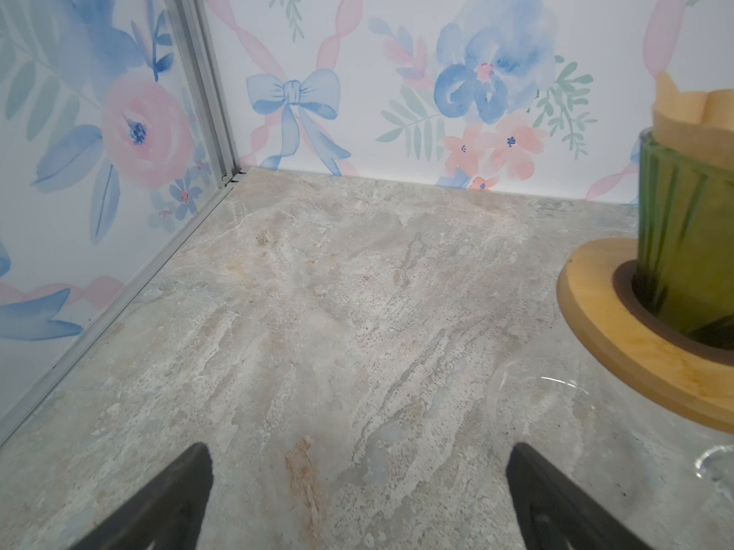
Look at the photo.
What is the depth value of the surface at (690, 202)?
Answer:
4.1 inches
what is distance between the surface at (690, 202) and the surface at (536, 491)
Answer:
4.0 inches
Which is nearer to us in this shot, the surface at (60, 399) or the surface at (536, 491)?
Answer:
the surface at (536, 491)
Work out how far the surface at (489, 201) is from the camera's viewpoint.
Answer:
17.8 inches
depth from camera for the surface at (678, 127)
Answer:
4.0 inches
